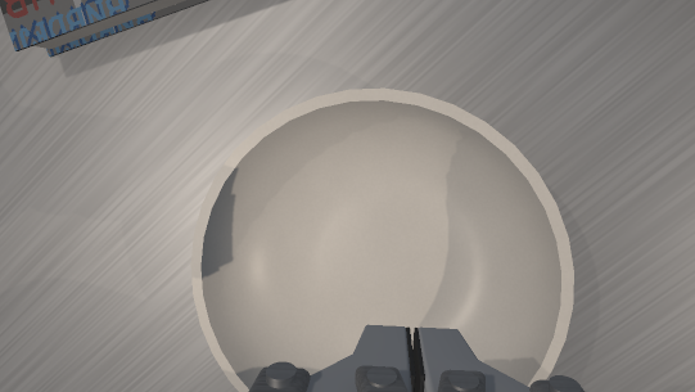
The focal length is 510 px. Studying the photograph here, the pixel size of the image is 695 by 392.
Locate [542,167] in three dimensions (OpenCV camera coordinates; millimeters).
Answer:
(57, -8, 147)

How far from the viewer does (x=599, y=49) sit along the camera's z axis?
140 mm

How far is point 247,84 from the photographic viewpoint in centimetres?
16.1

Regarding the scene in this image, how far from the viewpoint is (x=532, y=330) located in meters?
0.137

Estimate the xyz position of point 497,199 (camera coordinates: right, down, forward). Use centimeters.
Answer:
(4.1, 0.1, 14.0)

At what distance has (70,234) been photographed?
180mm

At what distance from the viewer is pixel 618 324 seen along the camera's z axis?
149mm

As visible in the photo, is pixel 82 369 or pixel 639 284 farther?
pixel 82 369

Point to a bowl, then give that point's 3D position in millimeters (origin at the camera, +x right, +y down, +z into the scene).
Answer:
(379, 238), at (10, 13, 155)

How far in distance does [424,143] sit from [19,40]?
12.4 cm

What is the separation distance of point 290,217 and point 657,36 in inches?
4.52

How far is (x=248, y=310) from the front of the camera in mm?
157

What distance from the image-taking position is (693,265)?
0.143 metres

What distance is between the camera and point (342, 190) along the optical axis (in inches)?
6.13

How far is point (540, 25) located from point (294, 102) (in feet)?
0.244

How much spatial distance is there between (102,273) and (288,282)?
68 millimetres
